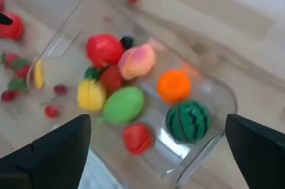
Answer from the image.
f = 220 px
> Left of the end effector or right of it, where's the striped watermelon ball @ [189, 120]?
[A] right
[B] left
[A] right
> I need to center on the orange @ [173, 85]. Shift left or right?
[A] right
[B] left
[A] right
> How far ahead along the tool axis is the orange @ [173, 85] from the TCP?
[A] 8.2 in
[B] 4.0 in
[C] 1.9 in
[A] 8.2 in
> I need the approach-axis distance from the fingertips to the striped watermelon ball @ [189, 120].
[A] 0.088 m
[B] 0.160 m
[B] 0.160 m
